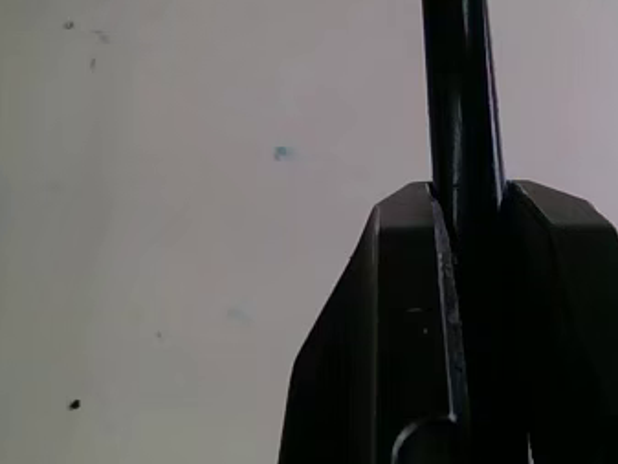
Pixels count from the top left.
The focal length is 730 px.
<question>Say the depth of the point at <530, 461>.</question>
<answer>78mm.</answer>
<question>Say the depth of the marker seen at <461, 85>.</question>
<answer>92mm.</answer>
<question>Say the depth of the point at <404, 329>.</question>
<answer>64mm.</answer>
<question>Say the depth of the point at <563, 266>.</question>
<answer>69mm.</answer>
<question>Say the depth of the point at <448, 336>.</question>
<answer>64mm.</answer>
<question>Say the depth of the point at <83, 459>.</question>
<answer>152mm.</answer>
